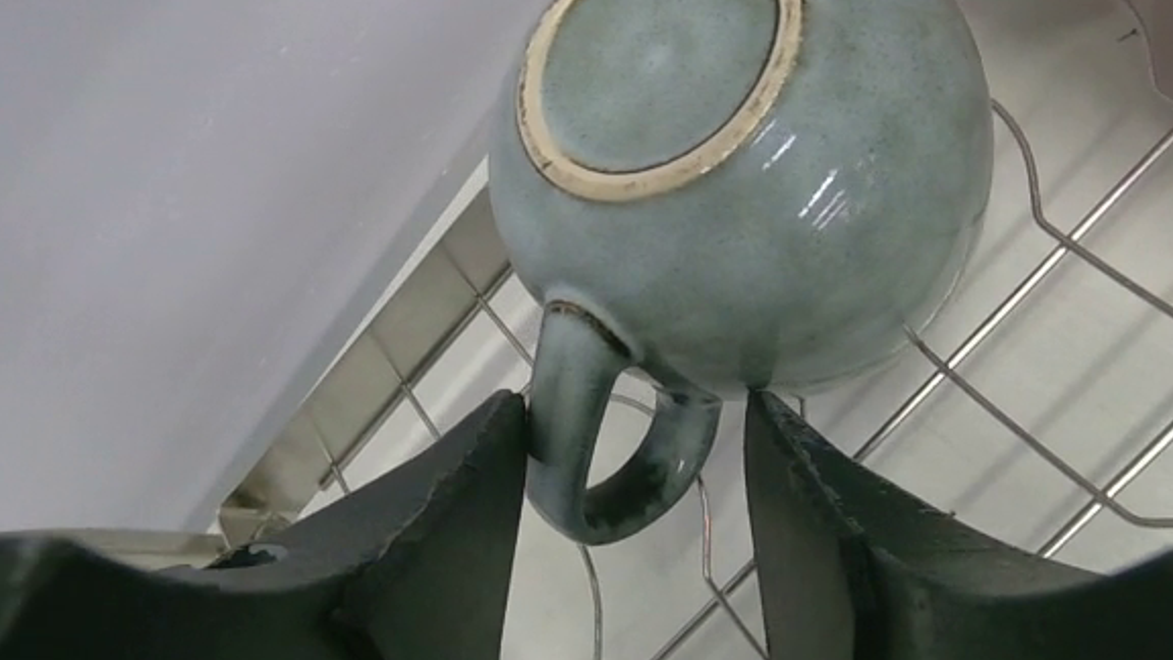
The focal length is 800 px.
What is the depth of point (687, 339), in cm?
12.7
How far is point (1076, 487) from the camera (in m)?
0.201
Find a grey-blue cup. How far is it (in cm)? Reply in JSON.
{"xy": [742, 149], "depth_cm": 11.6}
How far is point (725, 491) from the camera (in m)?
0.246
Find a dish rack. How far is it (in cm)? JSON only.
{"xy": [1090, 406], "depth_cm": 20.4}
